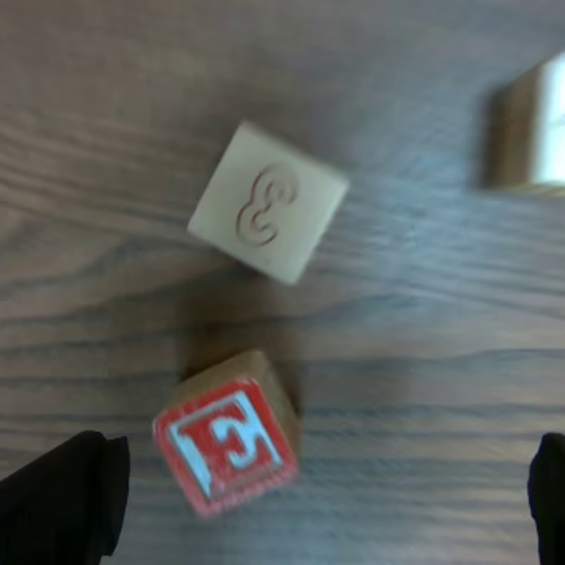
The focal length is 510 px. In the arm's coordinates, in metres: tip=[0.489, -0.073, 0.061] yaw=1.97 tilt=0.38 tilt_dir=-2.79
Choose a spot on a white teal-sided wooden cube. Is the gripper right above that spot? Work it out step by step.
White teal-sided wooden cube: at (272, 196)
Where the gripper would land: (304, 374)
Offset right in the image: about -0.008 m
Offset up in the image: about 0.052 m
Image right, in the arm's axes = (cos(yaw), sin(yaw)) = (cos(1.97), sin(1.97)) = (-0.389, 0.921)
Image up, in the arm's axes = (-sin(yaw), cos(yaw)) = (-0.921, -0.389)
Move = offset right * image right + offset up * image up = -0.008 * (-0.389, 0.921) + 0.052 * (-0.921, -0.389) = (-0.045, -0.028) m
Goal = tip + move = (0.489, -0.073) + (-0.045, -0.028) = (0.444, -0.101) m
Distance to move = sqrt((-0.045)^2 + (-0.028)^2) = 0.053 m
Lined up (within 0.02 m)? 0.053 >= 0.02, so no
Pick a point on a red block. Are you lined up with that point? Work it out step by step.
Red block: at (226, 426)
Where the gripper would land: (304, 374)
Offset right in the image: about -0.020 m
Offset up in the image: about -0.006 m
Image right, in the arm's axes = (cos(yaw), sin(yaw)) = (cos(1.97), sin(1.97)) = (-0.389, 0.921)
Image up, in the arm's axes = (-sin(yaw), cos(yaw)) = (-0.921, -0.389)
Move = offset right * image right + offset up * image up = -0.020 * (-0.389, 0.921) + (-0.006) * (-0.921, -0.389) = (0.013, -0.016) m
Goal = tip + move = (0.489, -0.073) + (0.013, -0.016) = (0.502, -0.089) m
Distance to move = sqrt(0.013^2 + (-0.016)^2) = 0.021 m
Lined up (within 0.02 m)? 0.021 >= 0.02, so no
